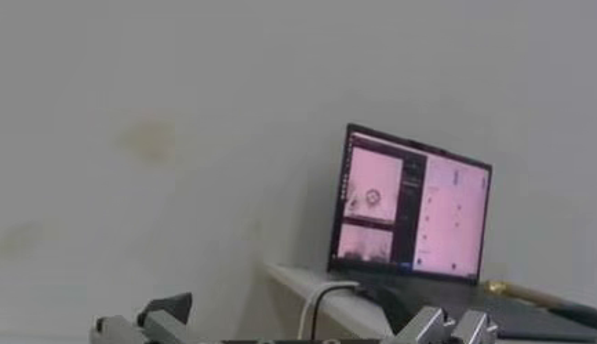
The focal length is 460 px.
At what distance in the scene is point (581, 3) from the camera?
1.132 metres

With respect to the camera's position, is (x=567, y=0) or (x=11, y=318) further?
(x=567, y=0)

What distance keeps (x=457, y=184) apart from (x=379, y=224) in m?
0.203

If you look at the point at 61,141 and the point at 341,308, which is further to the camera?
the point at 61,141

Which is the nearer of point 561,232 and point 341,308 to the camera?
point 341,308

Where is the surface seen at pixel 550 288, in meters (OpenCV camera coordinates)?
(0.604, 0.279, 1.116)

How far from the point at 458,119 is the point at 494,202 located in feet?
0.680

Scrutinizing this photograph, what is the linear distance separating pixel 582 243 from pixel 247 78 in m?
0.943

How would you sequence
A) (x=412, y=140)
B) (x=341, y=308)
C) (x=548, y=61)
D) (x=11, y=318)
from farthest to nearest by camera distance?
1. (x=548, y=61)
2. (x=412, y=140)
3. (x=11, y=318)
4. (x=341, y=308)

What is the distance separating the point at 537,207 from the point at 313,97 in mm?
622

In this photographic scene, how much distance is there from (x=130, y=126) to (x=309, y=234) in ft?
1.206

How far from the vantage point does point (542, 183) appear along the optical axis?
1.096 meters

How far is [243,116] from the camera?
785 mm

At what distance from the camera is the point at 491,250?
1030mm

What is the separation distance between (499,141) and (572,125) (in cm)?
23.8

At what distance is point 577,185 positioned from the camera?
1.148 meters

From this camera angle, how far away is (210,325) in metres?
0.759

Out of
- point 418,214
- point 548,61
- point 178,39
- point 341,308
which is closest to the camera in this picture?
point 341,308

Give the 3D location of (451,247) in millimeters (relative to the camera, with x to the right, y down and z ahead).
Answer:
(292, 146, 887)

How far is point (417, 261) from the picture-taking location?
2.763ft

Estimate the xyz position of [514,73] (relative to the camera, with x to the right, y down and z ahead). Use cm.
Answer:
(47.8, -21.5, 104.9)

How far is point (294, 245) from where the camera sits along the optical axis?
0.829m

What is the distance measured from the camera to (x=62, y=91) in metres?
0.660
